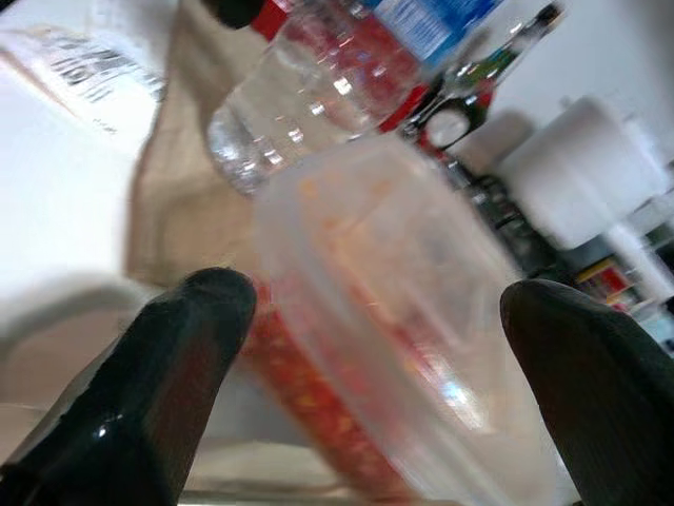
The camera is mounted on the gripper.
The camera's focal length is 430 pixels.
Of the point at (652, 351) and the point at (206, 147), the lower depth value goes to the point at (652, 351).
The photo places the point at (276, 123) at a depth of twenty centimetres.
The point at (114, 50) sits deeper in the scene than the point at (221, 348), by fourteen centimetres.
